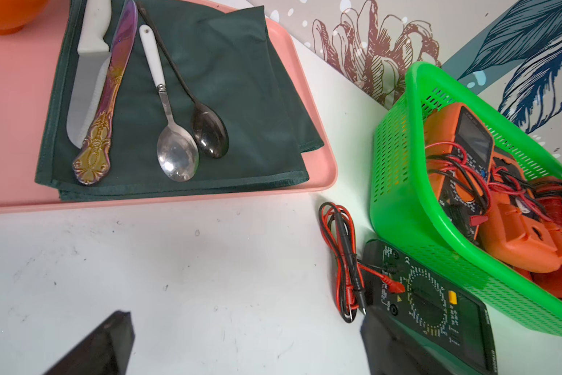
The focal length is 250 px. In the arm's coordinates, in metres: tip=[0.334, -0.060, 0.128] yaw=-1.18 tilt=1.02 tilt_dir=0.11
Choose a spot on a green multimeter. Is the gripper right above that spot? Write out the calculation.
Green multimeter: pixel (432, 308)
Going straight down, the gripper lands at: (186, 320)
Offset right in the picture ≈ 0.248 m
Offset up in the picture ≈ 0.009 m
Picture right, in the arm's axes = (cos(yaw), sin(yaw)) = (cos(-1.18), sin(-1.18)) = (0.381, -0.925)
Picture up, in the arm's axes = (-sin(yaw), cos(yaw)) = (0.925, 0.381)
Move = offset right * picture right + offset up * picture up = 0.248 * (0.381, -0.925) + 0.009 * (0.925, 0.381) = (0.103, -0.226) m
Target = tip + move = (0.334, -0.060) + (0.103, -0.226) = (0.437, -0.286) m
Distance to move = sqrt(0.103^2 + (-0.226)^2) = 0.248 m
Lined up (within 0.02 m)? 0.248 >= 0.02, so no
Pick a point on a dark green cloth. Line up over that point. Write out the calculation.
Dark green cloth: pixel (225, 80)
Going straight down, the gripper lands at: (186, 320)
Offset right in the picture ≈ 0.015 m
Offset up in the picture ≈ 0.234 m
Picture right, in the arm's axes = (cos(yaw), sin(yaw)) = (cos(-1.18), sin(-1.18)) = (0.381, -0.925)
Picture up, in the arm's axes = (-sin(yaw), cos(yaw)) = (0.925, 0.381)
Move = offset right * picture right + offset up * picture up = 0.015 * (0.381, -0.925) + 0.234 * (0.925, 0.381) = (0.222, 0.075) m
Target = tip + move = (0.334, -0.060) + (0.222, 0.075) = (0.556, 0.015) m
Distance to move = sqrt(0.222^2 + 0.075^2) = 0.234 m
Lined up already (within 0.02 m)? 0.234 >= 0.02, so no
